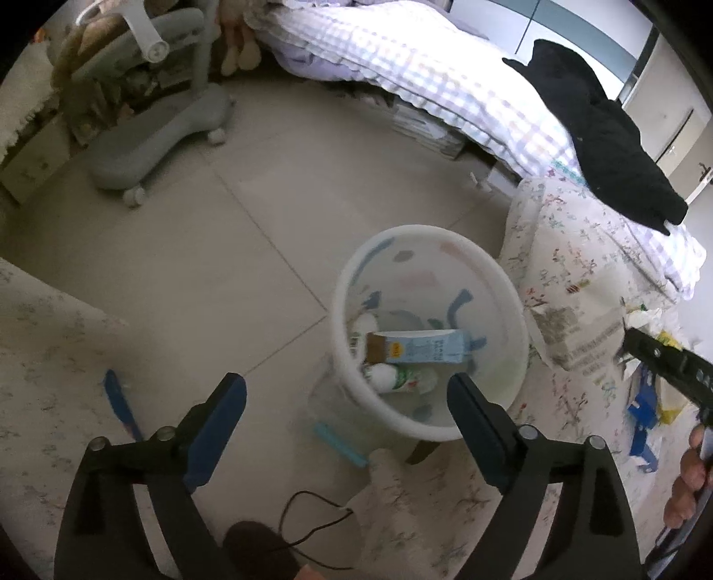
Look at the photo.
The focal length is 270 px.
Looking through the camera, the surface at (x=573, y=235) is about two hundred seventy-three millimetres away.
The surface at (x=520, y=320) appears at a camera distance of two hundred sixteen millimetres.
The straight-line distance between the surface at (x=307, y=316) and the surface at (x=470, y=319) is three hundred two millimetres.
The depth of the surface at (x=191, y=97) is six hundred thirty-four millimetres.
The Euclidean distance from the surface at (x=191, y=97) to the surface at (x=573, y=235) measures one thousand one hundred seventeen millimetres.
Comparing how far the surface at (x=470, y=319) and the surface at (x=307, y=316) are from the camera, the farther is the surface at (x=307, y=316).
